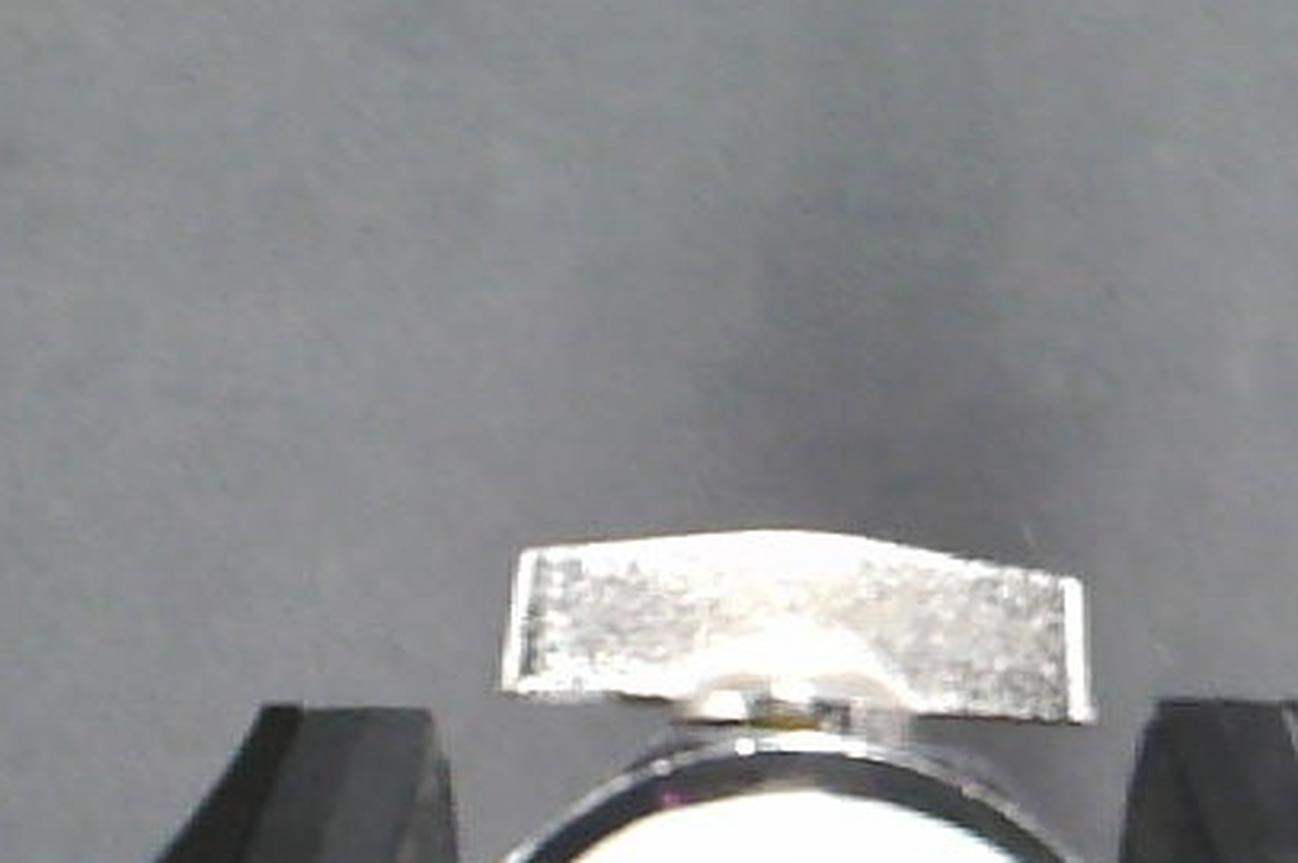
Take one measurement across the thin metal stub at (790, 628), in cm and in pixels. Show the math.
Real size ≈ 4.9 cm
Endpoints: (509, 628), (1082, 628)
Size in the image = 1082 − 509 = 573 px
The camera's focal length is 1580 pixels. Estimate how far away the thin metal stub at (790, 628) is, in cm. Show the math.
Depth = focal length × real size ÷ size in the image = 1580 × 4.9 ÷ 573 = 13.5 cm
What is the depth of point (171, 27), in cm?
48.8
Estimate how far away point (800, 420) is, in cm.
45.0
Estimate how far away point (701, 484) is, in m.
0.44
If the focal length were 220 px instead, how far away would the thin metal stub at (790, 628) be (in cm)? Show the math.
Depth = focal length × real size ÷ size in the image = 220 × 4.9 ÷ 573 = 1.9 cm
